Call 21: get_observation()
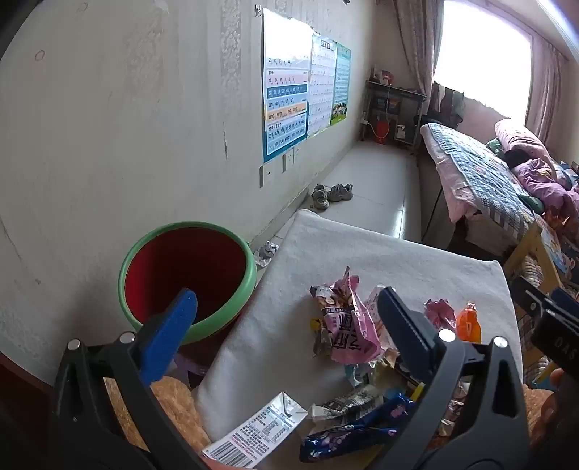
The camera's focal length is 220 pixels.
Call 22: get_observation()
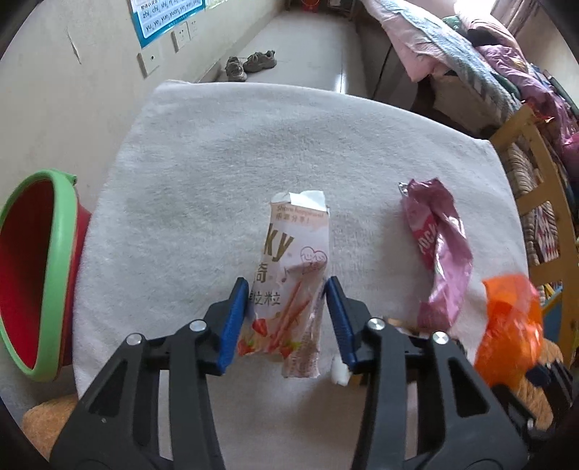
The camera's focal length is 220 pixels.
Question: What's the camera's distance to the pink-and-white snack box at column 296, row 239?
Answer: About 4.5 inches

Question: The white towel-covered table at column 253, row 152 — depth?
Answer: About 7.1 inches

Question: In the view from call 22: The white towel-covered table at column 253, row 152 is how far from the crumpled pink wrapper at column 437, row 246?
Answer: About 6.5 inches

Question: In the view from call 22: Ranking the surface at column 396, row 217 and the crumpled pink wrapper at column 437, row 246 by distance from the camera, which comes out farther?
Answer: The surface at column 396, row 217

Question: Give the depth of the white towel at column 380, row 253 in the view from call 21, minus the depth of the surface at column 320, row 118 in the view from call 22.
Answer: 7.6 inches

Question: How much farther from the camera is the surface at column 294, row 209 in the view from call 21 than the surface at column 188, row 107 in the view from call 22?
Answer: 40.2 inches

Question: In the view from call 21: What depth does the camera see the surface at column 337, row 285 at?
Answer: About 12.4 inches

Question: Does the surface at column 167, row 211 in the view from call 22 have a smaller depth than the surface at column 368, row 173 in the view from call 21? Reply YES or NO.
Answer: YES

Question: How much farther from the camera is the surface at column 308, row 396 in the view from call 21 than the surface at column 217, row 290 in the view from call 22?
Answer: 2.7 inches

